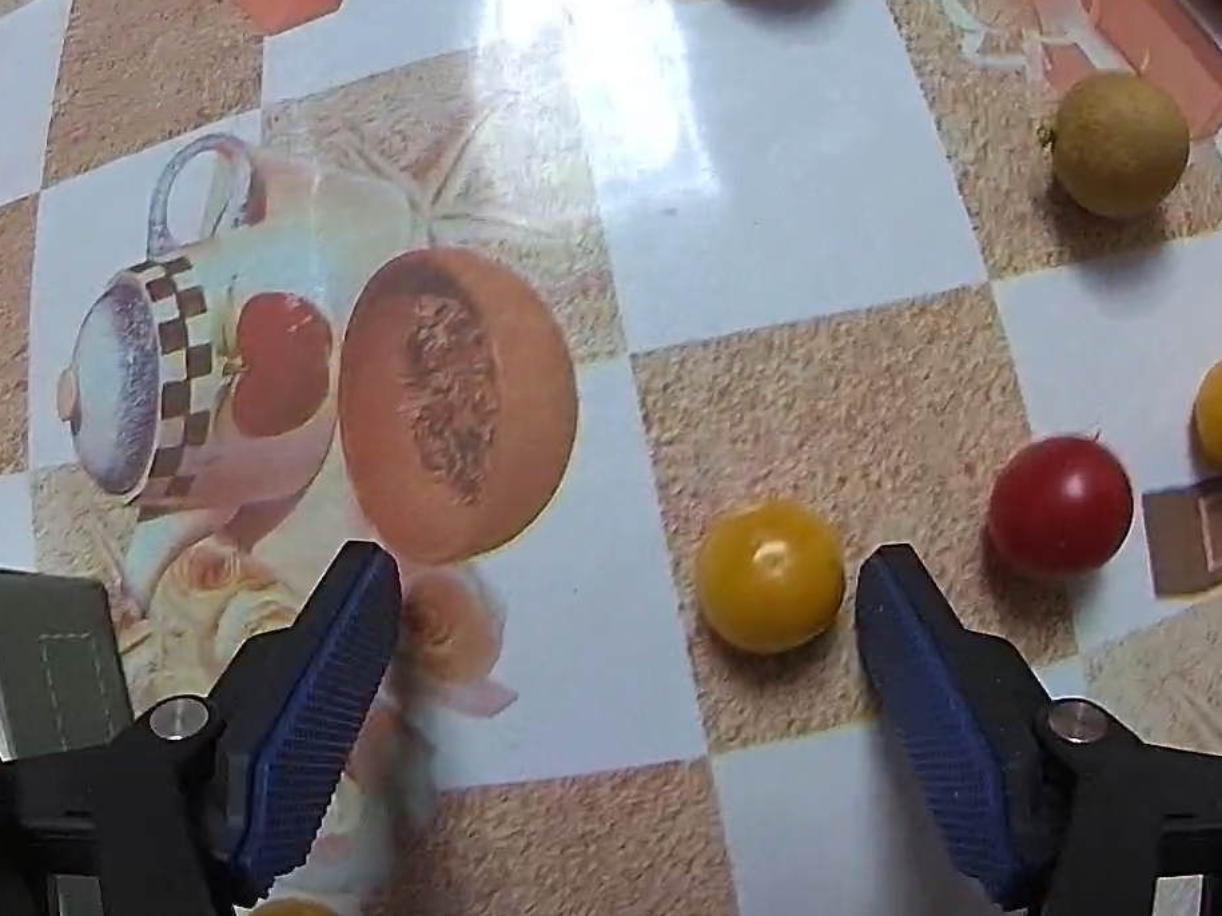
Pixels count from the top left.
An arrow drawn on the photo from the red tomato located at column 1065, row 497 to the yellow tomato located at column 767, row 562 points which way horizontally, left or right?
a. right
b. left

b.

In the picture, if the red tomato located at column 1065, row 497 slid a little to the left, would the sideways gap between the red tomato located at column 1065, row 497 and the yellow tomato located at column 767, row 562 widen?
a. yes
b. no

b.

